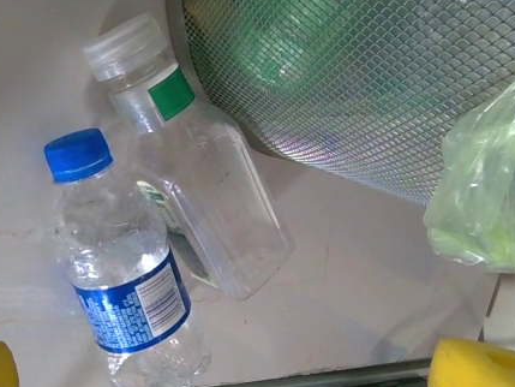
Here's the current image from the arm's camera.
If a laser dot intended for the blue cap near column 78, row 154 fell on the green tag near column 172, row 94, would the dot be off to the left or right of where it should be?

right

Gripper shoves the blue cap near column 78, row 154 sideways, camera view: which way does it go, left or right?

left

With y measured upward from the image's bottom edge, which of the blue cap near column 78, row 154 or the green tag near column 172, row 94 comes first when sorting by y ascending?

the blue cap

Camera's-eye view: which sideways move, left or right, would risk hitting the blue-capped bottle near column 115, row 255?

left

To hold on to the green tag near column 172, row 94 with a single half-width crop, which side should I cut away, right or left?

right

